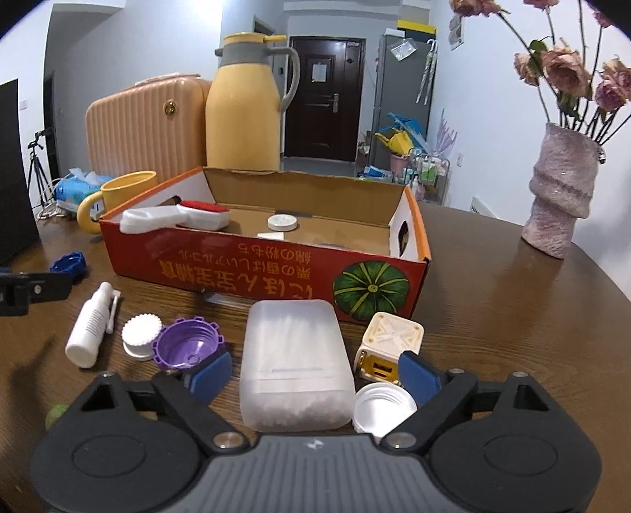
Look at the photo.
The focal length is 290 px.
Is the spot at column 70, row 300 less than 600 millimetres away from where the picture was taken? yes
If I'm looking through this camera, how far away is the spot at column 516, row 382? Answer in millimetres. 73 millimetres
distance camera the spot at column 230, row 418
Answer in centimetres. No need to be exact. 17 centimetres
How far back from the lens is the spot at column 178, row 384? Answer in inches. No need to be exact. 3 inches
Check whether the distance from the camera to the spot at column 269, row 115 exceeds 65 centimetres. no
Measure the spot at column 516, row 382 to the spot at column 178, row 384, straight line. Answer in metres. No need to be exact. 0.10 metres
